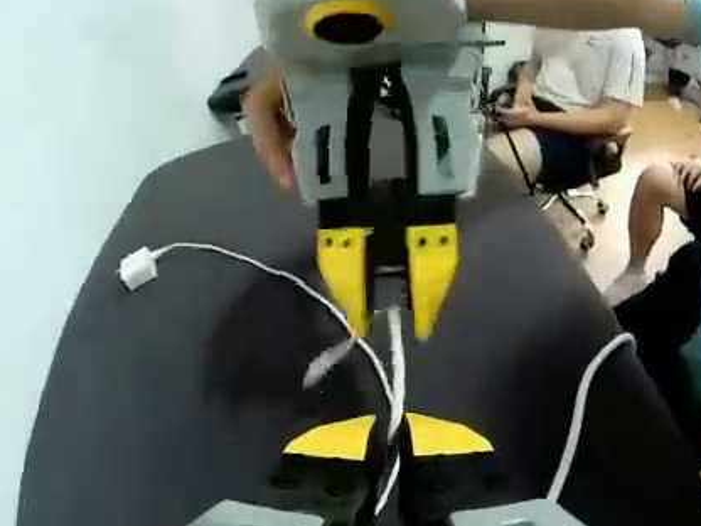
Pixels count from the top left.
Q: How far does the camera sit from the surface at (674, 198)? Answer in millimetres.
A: 663 millimetres
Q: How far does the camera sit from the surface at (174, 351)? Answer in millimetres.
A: 342 millimetres
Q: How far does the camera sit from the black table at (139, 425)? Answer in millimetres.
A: 281 millimetres
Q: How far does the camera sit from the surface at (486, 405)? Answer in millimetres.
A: 243 millimetres
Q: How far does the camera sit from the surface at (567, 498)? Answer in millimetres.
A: 173 millimetres
